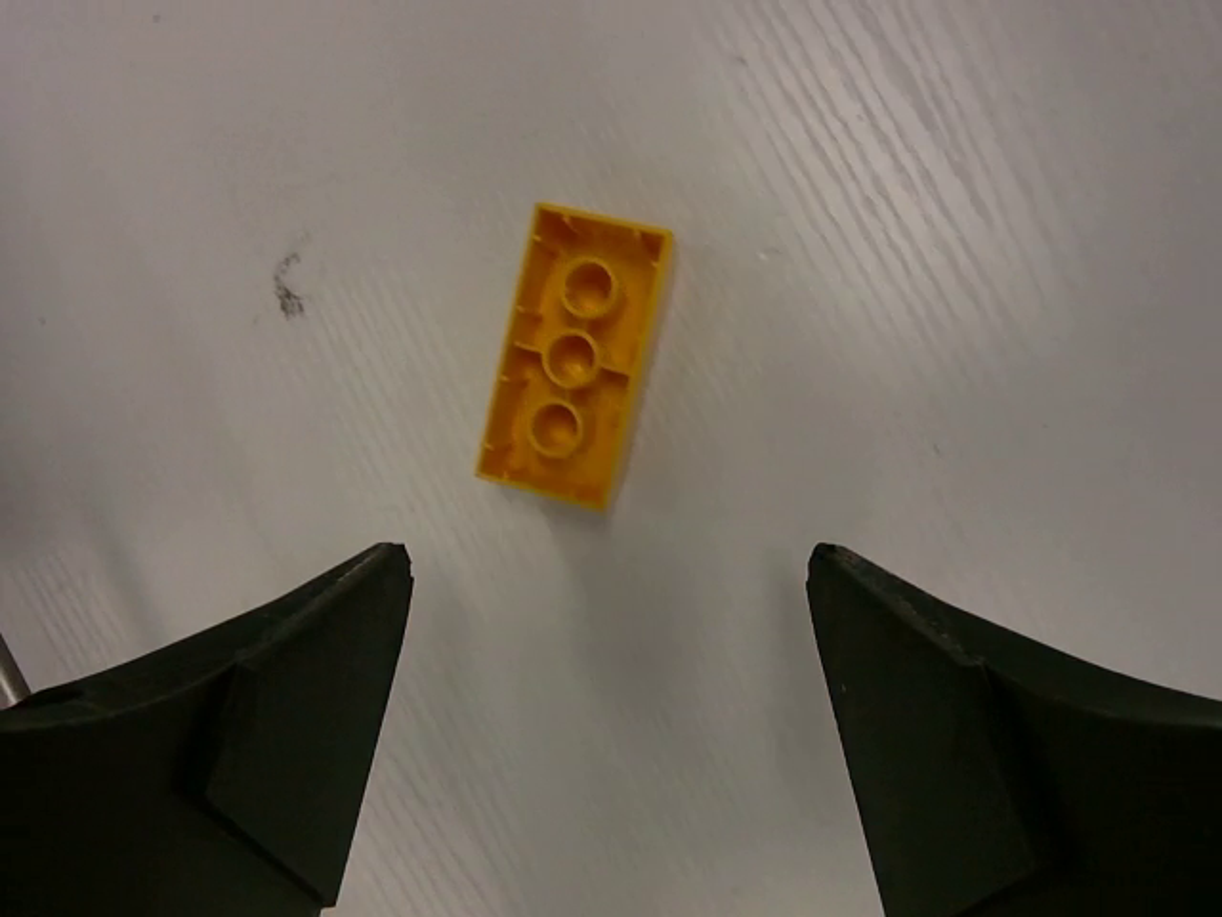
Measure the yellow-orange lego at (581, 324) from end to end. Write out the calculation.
Real size ≈ 6.2 cm
Edge pixels: (544, 491), (605, 219)
Size in pixels = √((605 − 544)² + (491 − 219)²) = 279 px
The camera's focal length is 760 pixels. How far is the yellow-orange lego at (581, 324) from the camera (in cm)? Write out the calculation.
Distance from the camera = focal length × real size ÷ size in pixels = 760 × 6.2 ÷ 279 = 16.9 cm
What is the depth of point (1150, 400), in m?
0.167
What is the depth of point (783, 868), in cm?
19.2
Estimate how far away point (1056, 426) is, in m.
0.171
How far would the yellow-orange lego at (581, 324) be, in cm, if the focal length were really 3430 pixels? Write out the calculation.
Distance from the camera = focal length × real size ÷ size in pixels = 3430 × 6.2 ÷ 279 = 76.2 cm
